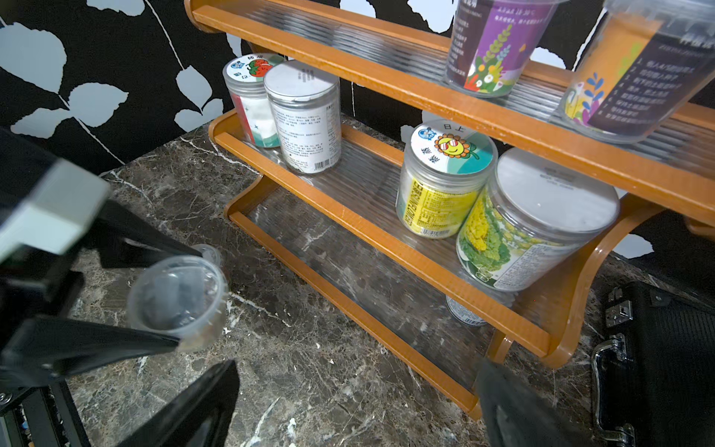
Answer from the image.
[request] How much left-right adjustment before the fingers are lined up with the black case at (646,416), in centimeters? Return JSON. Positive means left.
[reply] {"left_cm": -31.8}
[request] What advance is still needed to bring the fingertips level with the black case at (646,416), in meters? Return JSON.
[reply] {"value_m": 0.099}
